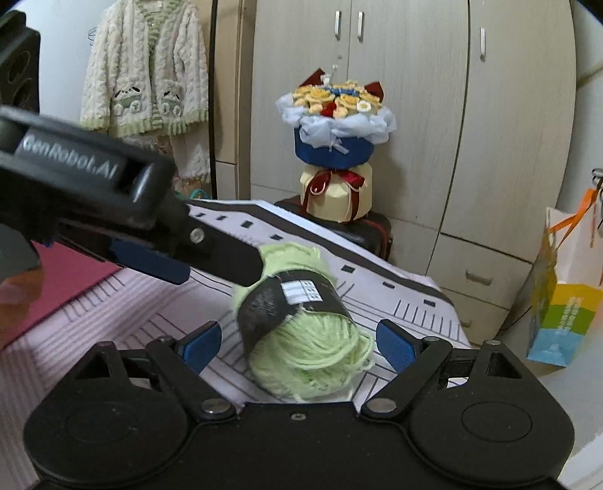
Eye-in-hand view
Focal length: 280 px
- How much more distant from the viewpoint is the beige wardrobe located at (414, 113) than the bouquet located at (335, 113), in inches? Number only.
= 5.2
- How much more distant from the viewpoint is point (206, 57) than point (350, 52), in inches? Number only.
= 10.4
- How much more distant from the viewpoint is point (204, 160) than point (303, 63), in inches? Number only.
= 18.2
